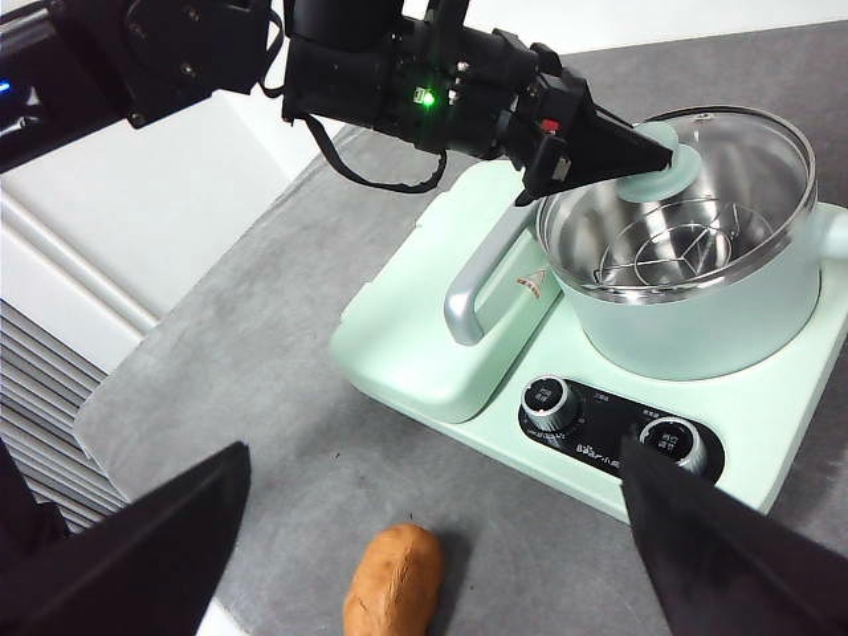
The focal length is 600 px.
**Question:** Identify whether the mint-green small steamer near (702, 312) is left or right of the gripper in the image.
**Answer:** right

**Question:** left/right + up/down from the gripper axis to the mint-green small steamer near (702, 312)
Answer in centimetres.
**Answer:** 14.5 cm right, 4.3 cm down

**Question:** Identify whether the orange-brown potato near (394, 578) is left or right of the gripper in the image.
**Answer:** left

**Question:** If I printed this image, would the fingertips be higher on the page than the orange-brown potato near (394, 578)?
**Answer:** yes

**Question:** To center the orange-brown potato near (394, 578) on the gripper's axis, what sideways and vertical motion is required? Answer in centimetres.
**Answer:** 2.7 cm left, 23.2 cm down

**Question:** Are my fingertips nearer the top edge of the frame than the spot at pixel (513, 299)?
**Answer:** no

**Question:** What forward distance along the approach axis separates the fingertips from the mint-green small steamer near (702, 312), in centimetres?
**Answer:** 19.9 cm

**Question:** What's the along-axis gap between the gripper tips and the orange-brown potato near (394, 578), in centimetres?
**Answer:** 20.2 cm

